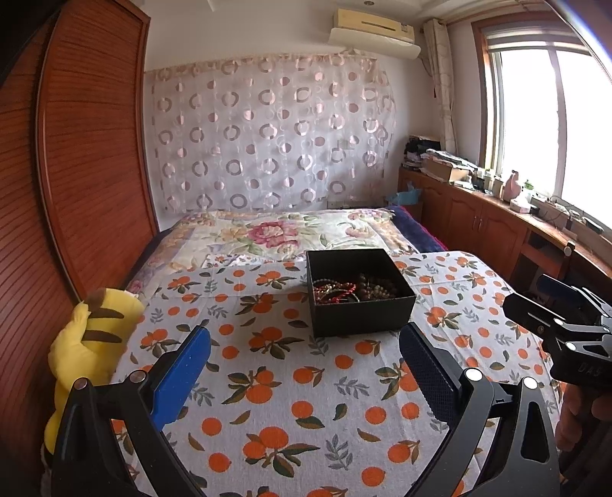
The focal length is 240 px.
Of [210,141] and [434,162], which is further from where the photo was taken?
[210,141]

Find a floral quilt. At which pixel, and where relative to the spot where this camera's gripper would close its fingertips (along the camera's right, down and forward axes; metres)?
[283, 233], offset (-0.114, -0.173, 1.088)

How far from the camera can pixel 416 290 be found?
364mm

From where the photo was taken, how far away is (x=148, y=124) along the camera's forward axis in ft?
5.08

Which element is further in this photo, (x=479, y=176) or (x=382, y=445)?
(x=479, y=176)

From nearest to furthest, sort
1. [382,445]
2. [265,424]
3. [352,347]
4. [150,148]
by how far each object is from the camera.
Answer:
[382,445]
[265,424]
[352,347]
[150,148]

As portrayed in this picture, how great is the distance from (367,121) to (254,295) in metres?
2.12

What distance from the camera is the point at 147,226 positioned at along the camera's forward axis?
1.08m

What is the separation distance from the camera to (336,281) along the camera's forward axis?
0.39 metres

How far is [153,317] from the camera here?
305 millimetres

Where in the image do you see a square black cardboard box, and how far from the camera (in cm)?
(360,302), 25.9 cm

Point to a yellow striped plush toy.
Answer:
(92, 337)

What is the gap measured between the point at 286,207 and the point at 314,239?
1138 millimetres

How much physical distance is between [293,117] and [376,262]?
192.0cm

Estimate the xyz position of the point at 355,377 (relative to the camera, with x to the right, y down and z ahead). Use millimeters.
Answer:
(56, 129, 233)

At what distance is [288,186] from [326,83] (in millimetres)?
1066

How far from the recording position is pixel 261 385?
0.23m

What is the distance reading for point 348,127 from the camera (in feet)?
6.21

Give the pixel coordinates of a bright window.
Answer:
(555, 126)

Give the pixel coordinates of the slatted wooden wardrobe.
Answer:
[88, 153]

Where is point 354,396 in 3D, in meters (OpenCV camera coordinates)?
(0.051, 0.142, 0.213)

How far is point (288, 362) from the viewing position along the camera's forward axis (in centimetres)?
25.5
